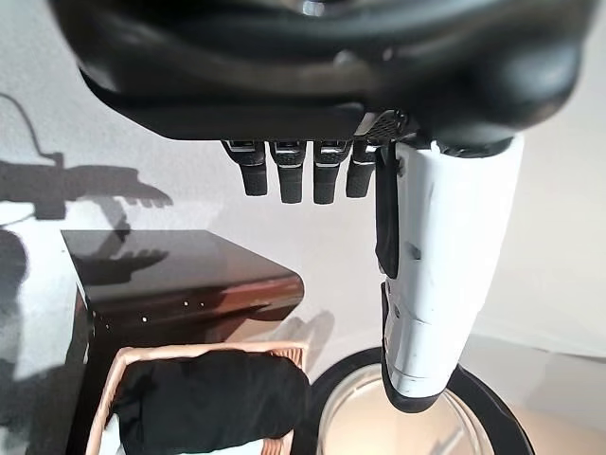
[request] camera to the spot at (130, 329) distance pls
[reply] 33.9 centimetres
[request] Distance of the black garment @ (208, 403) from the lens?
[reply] 33.2 centimetres
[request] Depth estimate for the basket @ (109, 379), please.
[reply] 30.6 centimetres
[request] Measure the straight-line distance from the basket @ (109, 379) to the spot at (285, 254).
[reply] 67.9 centimetres
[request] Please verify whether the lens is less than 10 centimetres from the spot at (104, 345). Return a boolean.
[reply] false
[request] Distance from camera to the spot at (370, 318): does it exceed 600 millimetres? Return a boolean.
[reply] true
